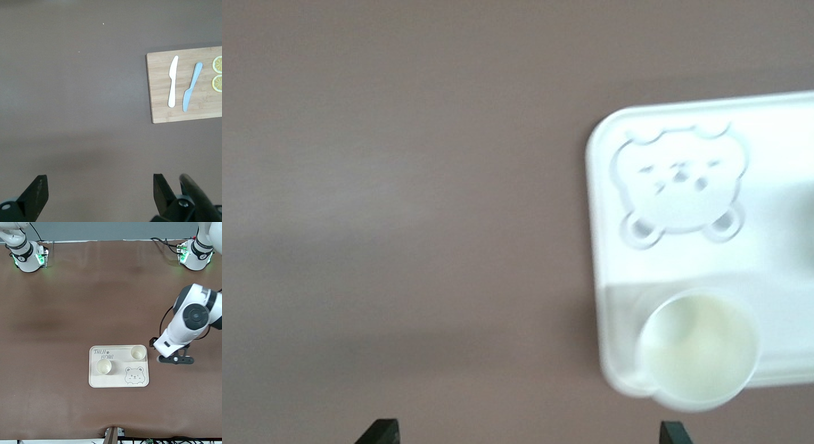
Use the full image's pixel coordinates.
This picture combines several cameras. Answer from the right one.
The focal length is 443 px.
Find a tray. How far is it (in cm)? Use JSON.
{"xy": [781, 149], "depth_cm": 33.2}
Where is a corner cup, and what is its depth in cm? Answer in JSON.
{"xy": [700, 352], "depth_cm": 35.9}
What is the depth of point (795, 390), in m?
0.368
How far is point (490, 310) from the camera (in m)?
0.358
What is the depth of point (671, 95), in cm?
32.8
